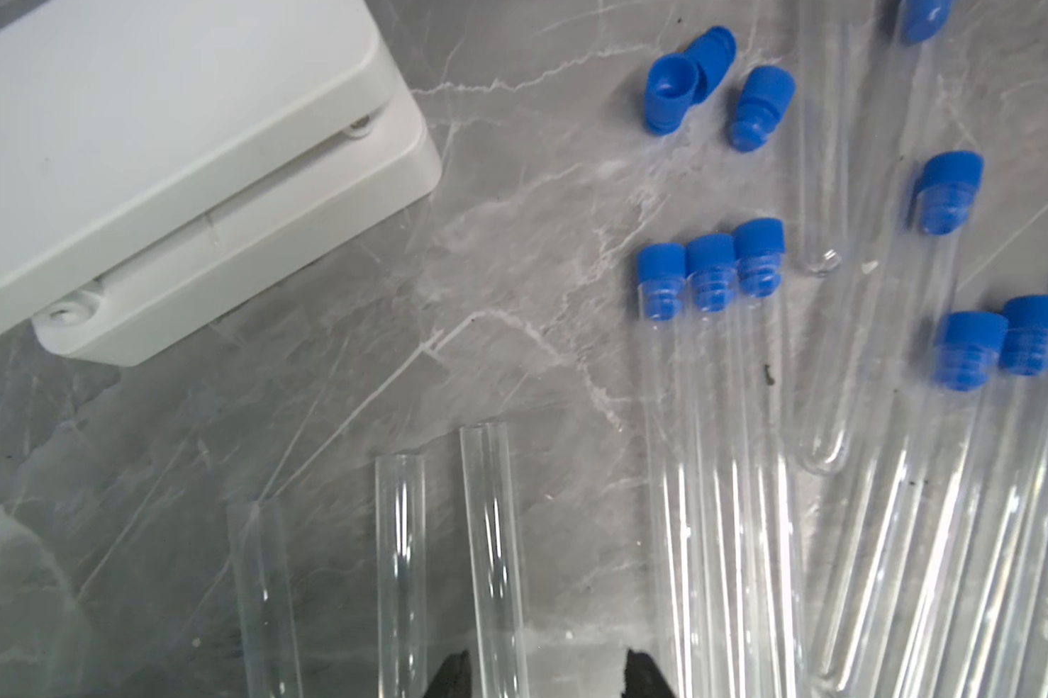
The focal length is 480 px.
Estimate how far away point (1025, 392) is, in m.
0.149
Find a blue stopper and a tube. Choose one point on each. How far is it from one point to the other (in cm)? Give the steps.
Blue stopper: pixel (768, 91), depth ≈ 15.4 cm
Tube: pixel (253, 519), depth ≈ 16.6 cm
Difference in the image plane ≈ 21.9 cm
Depth difference = 16.6 - 15.4 = 1.2 cm
Distance = √(difference in the image plane² + depth difference²) = √(21.9² + 1.2²) = 21.9 cm
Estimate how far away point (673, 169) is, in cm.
16.6
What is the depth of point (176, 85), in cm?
12.3
